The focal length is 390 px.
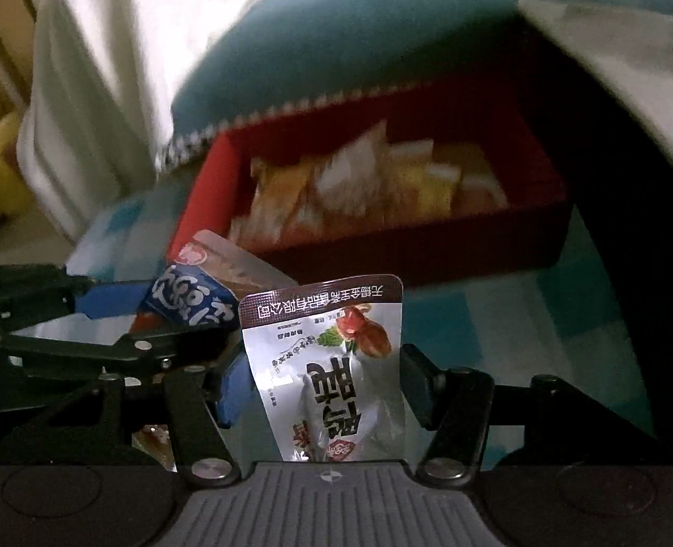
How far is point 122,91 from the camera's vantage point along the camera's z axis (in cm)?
33.6

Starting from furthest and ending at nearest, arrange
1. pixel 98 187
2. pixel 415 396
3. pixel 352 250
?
pixel 98 187 → pixel 352 250 → pixel 415 396

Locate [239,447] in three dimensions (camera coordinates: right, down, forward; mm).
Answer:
(-64, 116, 237)

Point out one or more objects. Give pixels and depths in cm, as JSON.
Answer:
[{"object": "silver snack pouch", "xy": [332, 369], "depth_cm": 13.1}]

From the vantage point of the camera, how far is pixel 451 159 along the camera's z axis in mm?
355

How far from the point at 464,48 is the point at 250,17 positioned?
9.56 inches

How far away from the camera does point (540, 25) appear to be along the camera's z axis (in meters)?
0.22

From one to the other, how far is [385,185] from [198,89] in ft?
0.75

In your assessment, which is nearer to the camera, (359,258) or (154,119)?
(359,258)

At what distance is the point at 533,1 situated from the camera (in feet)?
0.83

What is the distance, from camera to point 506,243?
23.5 centimetres

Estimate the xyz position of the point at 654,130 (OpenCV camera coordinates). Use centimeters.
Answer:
(15.1, -6.6, 13.1)

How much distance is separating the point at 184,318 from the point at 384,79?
28.5cm

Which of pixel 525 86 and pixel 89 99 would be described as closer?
pixel 525 86

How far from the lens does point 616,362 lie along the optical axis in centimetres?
20.5

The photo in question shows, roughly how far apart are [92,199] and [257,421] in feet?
1.47

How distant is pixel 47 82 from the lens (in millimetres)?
357

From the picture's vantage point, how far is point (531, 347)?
23.1cm
